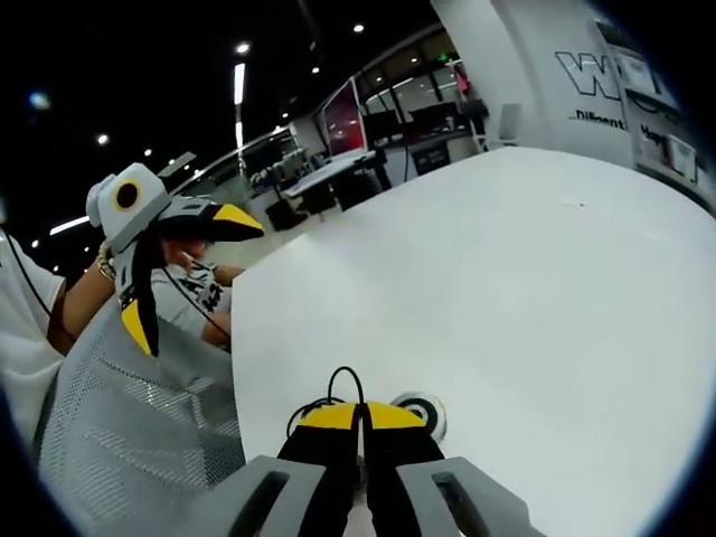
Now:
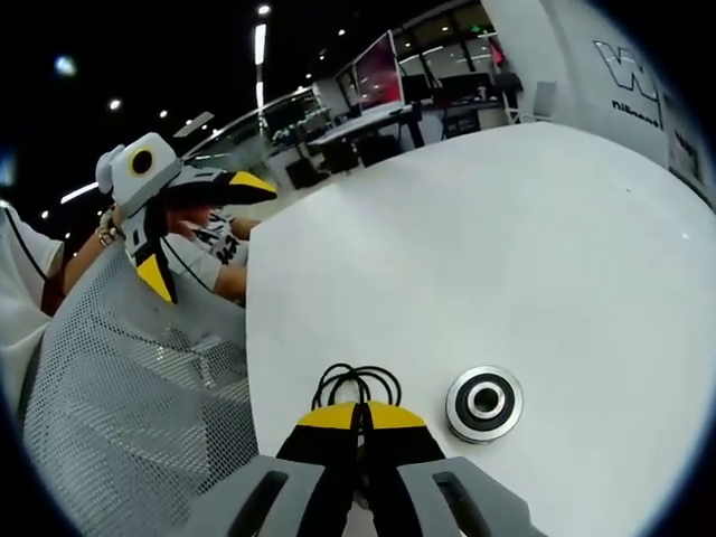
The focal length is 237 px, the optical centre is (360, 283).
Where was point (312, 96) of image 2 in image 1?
[289, 136]
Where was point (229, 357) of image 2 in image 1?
[219, 399]
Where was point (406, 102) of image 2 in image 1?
[369, 148]
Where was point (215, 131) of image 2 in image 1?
[197, 172]
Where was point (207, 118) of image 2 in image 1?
[189, 158]
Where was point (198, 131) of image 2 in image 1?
[180, 171]
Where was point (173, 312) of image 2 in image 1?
[166, 358]
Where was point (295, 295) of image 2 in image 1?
[271, 343]
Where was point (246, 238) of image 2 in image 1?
[229, 285]
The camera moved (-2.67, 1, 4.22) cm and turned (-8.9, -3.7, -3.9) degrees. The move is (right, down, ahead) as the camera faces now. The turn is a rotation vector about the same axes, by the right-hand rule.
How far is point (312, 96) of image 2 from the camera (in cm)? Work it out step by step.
Match in image 1: (289, 136)
Lens distortion: too large to triangulate
Depth by eye ≈ 309.5 cm
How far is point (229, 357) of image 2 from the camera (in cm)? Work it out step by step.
Match in image 1: (219, 399)
Lens distortion: too large to triangulate
Depth by eye ≈ 20.4 cm
